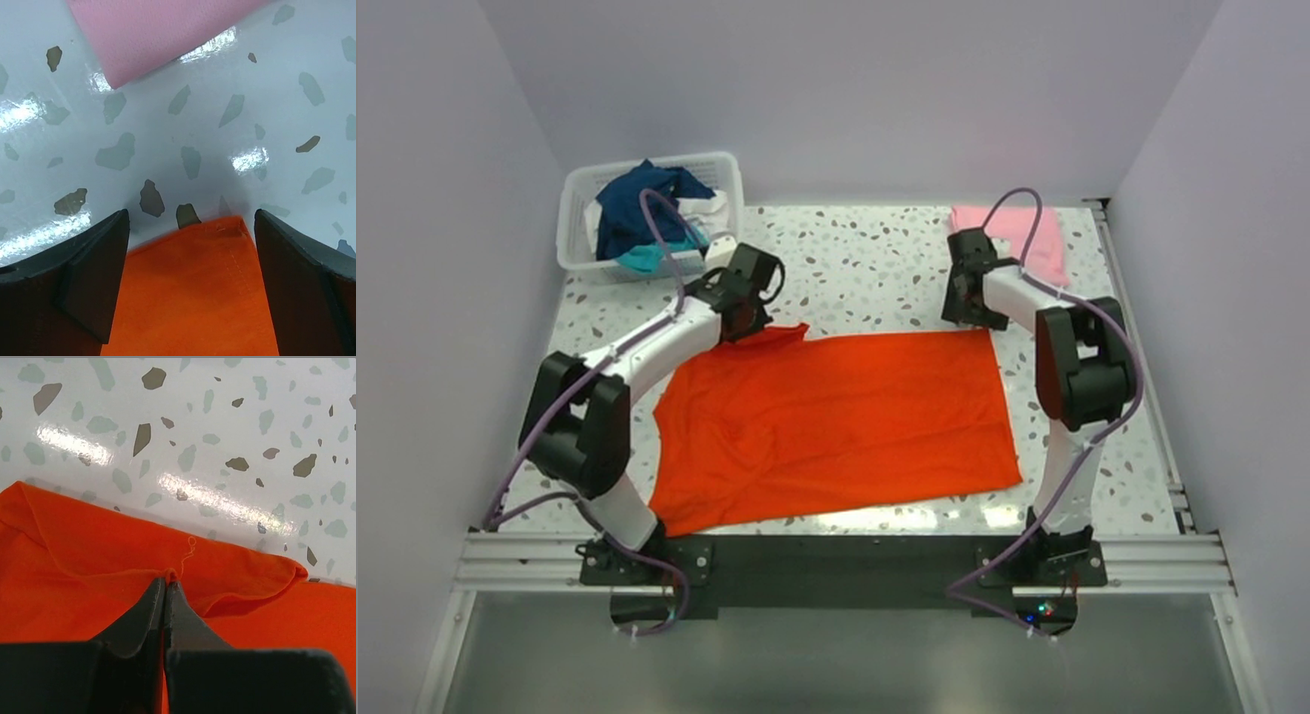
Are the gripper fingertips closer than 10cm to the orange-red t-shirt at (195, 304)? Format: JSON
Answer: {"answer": true}
